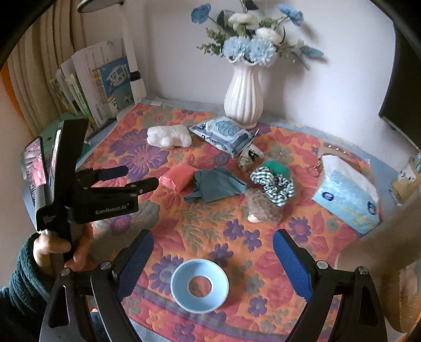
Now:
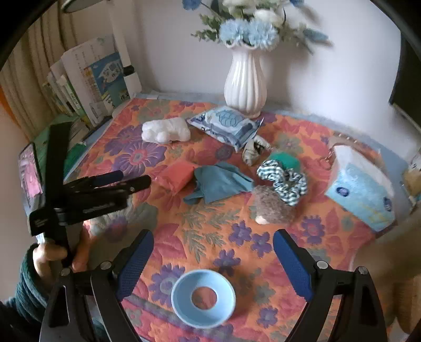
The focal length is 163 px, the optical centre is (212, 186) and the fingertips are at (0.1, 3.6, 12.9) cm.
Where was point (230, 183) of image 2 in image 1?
[226, 185]
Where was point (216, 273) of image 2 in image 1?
[212, 263]
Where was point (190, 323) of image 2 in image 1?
[186, 308]
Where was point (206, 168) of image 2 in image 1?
[205, 172]
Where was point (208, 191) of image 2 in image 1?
[206, 192]
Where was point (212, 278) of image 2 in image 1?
[208, 268]
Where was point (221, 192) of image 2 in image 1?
[218, 193]
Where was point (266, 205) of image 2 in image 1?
[257, 205]
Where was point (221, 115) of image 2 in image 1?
[220, 125]
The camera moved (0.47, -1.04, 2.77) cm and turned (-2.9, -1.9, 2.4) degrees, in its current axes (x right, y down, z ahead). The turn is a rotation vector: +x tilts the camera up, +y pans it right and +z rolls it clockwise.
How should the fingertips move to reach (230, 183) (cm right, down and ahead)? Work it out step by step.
Same point in image 1: (226, 185)
Lens distortion: small
Corrected for the turn = (226, 185) rotated by (2.9, 1.9, -2.4) degrees = (231, 176)
Shift in y = 176 - 183 = -7 px, too small to triangulate
Depth ≈ 20.9 cm
Right of the camera = (x - centre x) * depth / focal length = (230 - 212) * 20.9 / 163 = 2.3 cm
Down from the camera = (y - centre y) * depth / focal length = (183 - 186) * 20.9 / 163 = -0.4 cm
Offset = (right, down, depth) - fingertips = (2.3, -0.4, 20.9) - (0.1, 3.6, 12.9) = (2.2, -4.0, 8.0) cm
Between the fingers? no
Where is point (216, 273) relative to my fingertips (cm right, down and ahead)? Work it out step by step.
Same point in image 1: (212, 263)
Lens distortion: too large to triangulate
Depth ≈ 15.0 cm
Right of the camera ≈ 0.4 cm
Down from the camera ≈ 8.8 cm
Offset = (right, down, depth) - fingertips = (0.4, 8.8, 15.0) - (0.1, 3.6, 12.9) = (0.3, 5.2, 2.1) cm
Between the fingers? no
